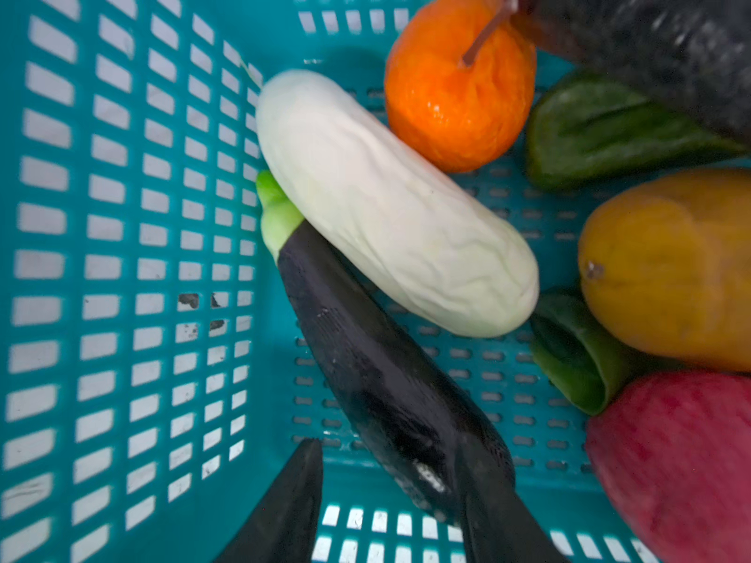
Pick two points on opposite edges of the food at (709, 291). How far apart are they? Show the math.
Physical size ≈ 5.8 cm
Edge pixels: (709, 169), (709, 366)
Size in the image = 366 - 169 = 197 px
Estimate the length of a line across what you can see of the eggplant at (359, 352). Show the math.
Physical size ≈ 3.4 cm
Edge pixels: (326, 381), (395, 323)
Size in the image = √((395 - 326)² + (381 - 323)²) = 90 px
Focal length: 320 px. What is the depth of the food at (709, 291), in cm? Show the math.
Depth = focal length · physical size / size in the image = 320 · 5.8 / 197 = 9.4 cm
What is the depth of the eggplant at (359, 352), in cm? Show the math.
Depth = focal length · physical size / size in the image = 320 · 3.4 / 90 = 12.1 cm
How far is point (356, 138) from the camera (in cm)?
11.0
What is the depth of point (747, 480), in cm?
8.6
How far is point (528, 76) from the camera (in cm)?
11.5
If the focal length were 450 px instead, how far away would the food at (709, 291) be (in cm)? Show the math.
Depth = focal length · physical size / size in the image = 450 · 5.8 / 197 = 13.2 cm
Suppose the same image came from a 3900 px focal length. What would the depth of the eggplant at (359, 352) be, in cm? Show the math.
Depth = focal length · physical size / size in the image = 3900 · 3.4 / 90 = 147.3 cm
